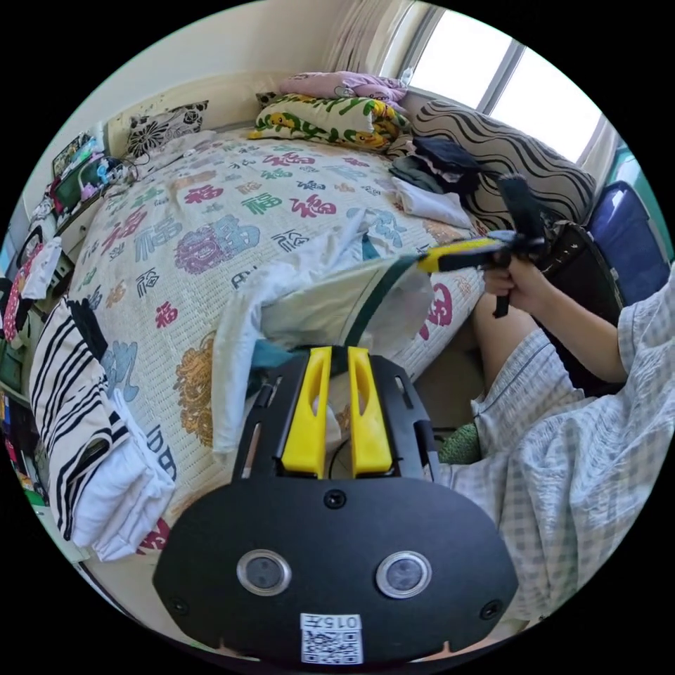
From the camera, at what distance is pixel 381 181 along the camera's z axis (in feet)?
2.623

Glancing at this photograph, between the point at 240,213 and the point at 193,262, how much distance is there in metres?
0.237

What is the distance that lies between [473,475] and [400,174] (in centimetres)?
138.8

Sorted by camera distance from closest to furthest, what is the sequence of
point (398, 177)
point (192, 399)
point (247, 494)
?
point (247, 494), point (192, 399), point (398, 177)

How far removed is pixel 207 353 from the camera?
0.339 metres

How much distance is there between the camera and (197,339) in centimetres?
34.4

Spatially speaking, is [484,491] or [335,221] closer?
[484,491]

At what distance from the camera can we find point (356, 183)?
714mm

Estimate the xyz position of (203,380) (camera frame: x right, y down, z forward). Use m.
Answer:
(-0.255, 0.067, 0.317)

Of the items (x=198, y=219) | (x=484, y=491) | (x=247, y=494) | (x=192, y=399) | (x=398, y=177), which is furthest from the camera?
(x=398, y=177)

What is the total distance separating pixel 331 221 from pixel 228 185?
20.15 inches

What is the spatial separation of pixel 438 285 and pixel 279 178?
754 mm

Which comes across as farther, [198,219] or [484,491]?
[198,219]

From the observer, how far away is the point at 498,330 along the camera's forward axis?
505 millimetres

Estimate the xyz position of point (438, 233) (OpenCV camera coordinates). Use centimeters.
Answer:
(40.0, -44.5, 66.9)

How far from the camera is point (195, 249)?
0.422m

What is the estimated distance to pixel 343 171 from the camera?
761 millimetres

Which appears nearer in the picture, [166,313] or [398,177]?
[166,313]

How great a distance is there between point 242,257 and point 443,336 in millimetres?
564

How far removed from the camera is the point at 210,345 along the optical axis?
346 mm

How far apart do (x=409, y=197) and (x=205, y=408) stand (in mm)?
959

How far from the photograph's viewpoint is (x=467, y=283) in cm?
57.8

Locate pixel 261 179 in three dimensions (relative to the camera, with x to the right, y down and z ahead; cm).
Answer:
(-32.0, -67.9, 61.1)
